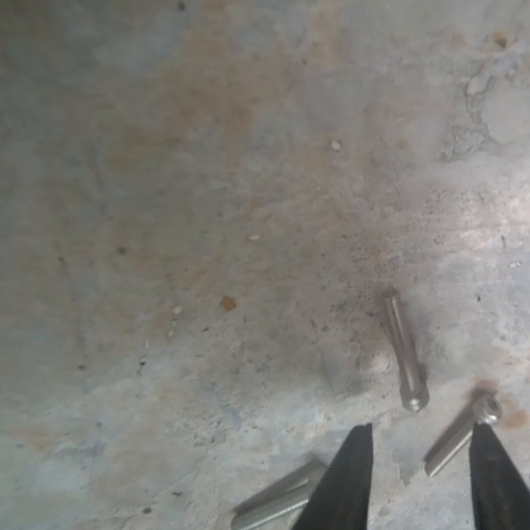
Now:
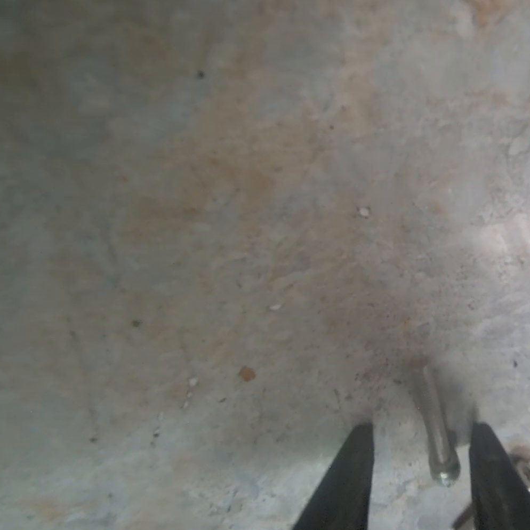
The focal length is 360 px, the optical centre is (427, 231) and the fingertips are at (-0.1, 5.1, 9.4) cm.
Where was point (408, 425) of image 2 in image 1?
[381, 357]
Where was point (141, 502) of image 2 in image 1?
[128, 432]
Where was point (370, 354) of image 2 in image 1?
[344, 286]
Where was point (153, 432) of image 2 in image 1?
[140, 361]
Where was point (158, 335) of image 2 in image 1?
[143, 263]
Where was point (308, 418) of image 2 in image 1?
[287, 349]
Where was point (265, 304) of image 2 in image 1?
[245, 234]
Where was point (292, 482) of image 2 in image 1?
[273, 413]
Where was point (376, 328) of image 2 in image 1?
[349, 260]
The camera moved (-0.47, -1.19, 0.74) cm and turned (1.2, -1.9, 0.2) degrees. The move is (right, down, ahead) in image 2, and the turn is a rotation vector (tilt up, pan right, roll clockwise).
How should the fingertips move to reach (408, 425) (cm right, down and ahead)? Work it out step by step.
In image 1: (381, 357)
Lens distortion: small
Corrected for the turn = (381, 357) rotated by (-1.2, 1.9, -0.2) degrees = (393, 365)
Shift in y = 365 - 425 = -60 px
Pixels from centre = 365 - 231 = 134 px
Depth = (focal length · move down - pixels from centre · move ahead) / shift = (360 · (-1.19) - 134 · 0.74) / (-60) = (-428.4 - 99.16) / (-60) = -527.56 / (-60) = 8.8 cm
Right of the camera ≈ -0.4 cm
Down from the camera ≈ 4.4 cm
Offset = (right, down, depth) - fingertips = (-0.4, 4.4, 8.8) - (-0.1, 5.1, 9.4) = (-0.3, -0.7, -0.6) cm
Would the fingertips close on that exact spot? yes
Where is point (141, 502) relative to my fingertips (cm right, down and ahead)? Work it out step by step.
In image 1: (128, 432)
Lens distortion: small
Corrected for the turn = (128, 432) rotated by (-1.2, 1.9, -0.2) degrees = (145, 438)
Shift in y = 438 - 502 = -64 px
Pixels from centre = 438 - 231 = 207 px
Depth = (focal length · move down - pixels from centre · move ahead) / shift = (360 · (-1.19) - 207 · 0.74) / (-64) = (-428.4 - 153.18) / (-64) = -581.58 / (-64) = 9.1 cm
Right of the camera ≈ -7.2 cm
Down from the camera ≈ 6.4 cm
Offset = (right, down, depth) - fingertips = (-7.2, 6.4, 9.1) - (-0.1, 5.1, 9.4) = (-7.1, 1.3, -0.3) cm
Would the fingertips close on that exact spot? no
